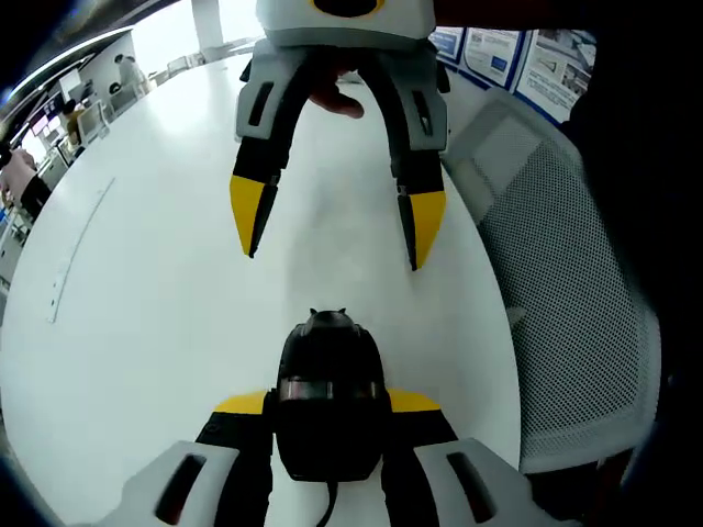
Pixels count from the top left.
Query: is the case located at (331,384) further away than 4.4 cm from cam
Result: Yes.
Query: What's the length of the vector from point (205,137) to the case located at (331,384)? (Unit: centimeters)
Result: About 42 cm.
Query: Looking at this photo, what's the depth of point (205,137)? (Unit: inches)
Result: About 12 in.
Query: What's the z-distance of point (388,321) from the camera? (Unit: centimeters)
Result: About 17 cm.
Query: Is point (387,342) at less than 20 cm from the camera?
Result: Yes.
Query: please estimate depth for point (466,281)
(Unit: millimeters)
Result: About 195 mm.
